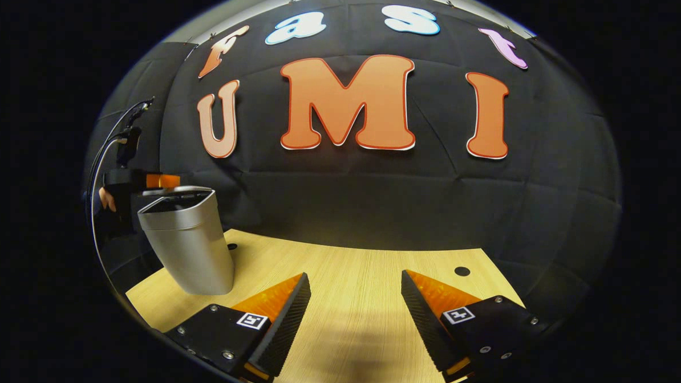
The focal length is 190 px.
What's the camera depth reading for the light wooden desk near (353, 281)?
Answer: 430 millimetres.
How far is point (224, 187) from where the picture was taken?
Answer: 611 millimetres.
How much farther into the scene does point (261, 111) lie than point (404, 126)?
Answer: 64 millimetres.
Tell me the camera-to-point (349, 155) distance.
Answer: 457 millimetres.
